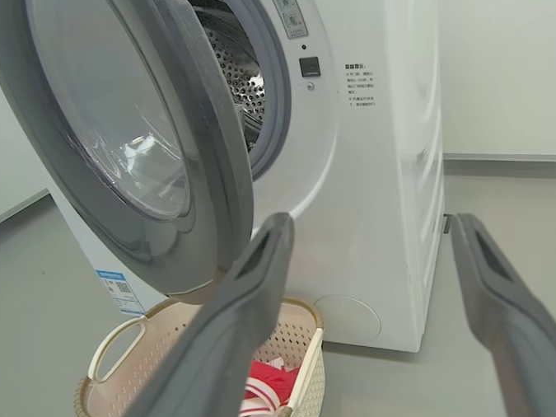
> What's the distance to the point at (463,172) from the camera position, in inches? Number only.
43.2
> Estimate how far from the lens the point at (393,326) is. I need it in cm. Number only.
59.0
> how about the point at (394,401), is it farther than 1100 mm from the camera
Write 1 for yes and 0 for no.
0
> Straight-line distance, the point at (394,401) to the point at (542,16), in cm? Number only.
83.5
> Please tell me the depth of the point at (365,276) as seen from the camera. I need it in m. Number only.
0.555
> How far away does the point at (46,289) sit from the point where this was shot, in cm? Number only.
109.0
